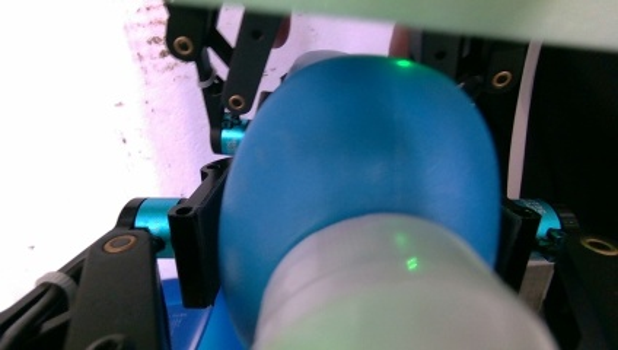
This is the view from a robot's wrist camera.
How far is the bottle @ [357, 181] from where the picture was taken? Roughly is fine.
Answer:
74 millimeters
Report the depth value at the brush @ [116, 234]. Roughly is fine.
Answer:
I can't tell, because I don't see any brush.
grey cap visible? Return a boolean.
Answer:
true
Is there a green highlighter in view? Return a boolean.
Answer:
false
